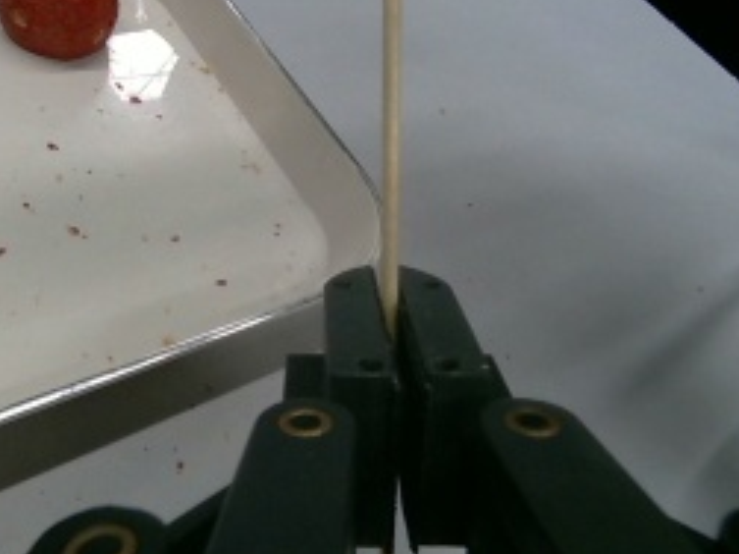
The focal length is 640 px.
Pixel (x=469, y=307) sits 7.2 in from the camera.
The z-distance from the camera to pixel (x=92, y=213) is 5.6 in.
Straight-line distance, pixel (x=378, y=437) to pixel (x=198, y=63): 6.0 in.
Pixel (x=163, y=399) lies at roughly 5.0 in from the camera.
